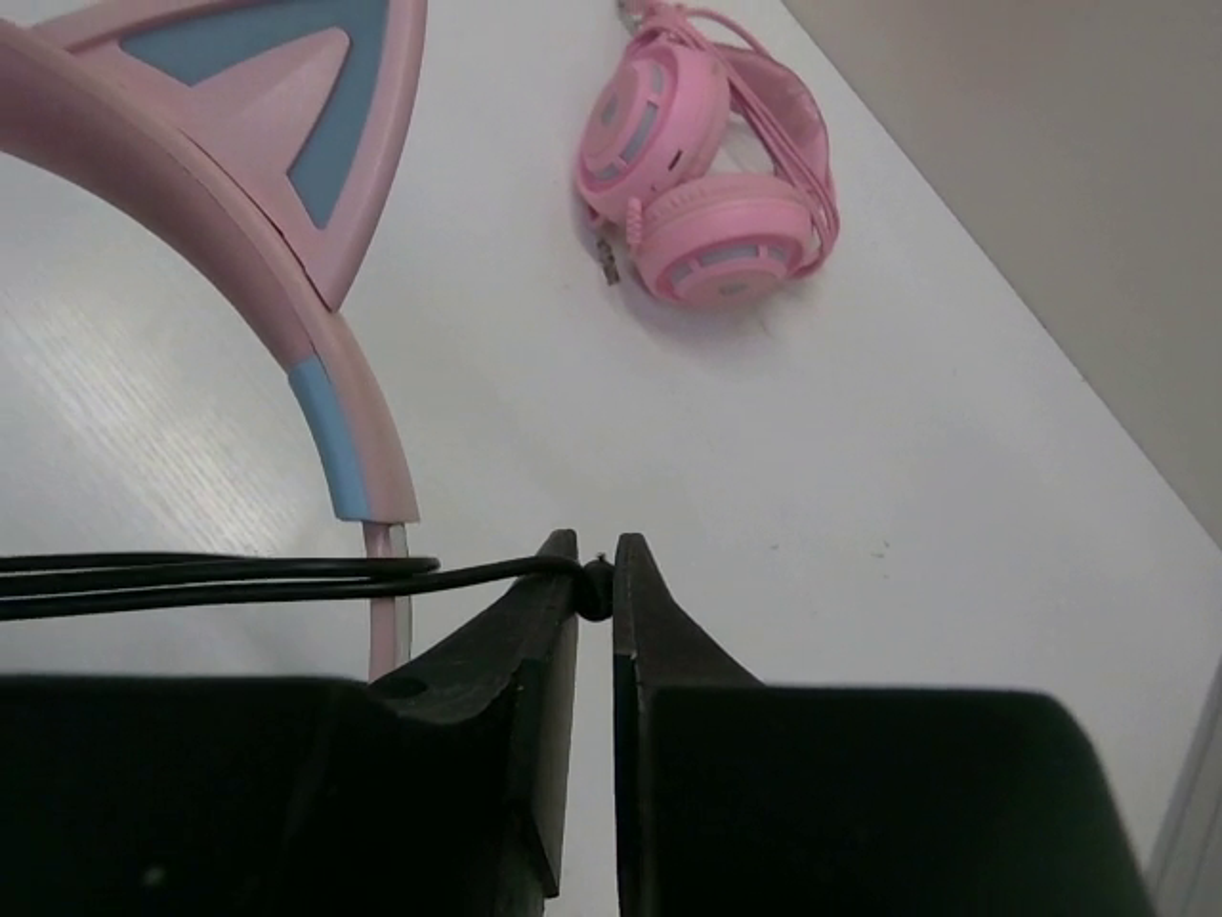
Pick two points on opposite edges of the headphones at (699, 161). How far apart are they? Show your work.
Real size ≈ 17.8 cm
Edges: (594, 106), (837, 233)
Size in pixels = √((837 − 594)² + (233 − 106)²) = 274 px
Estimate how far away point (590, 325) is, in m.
0.45
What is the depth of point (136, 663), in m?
0.31
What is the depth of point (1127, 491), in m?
0.62
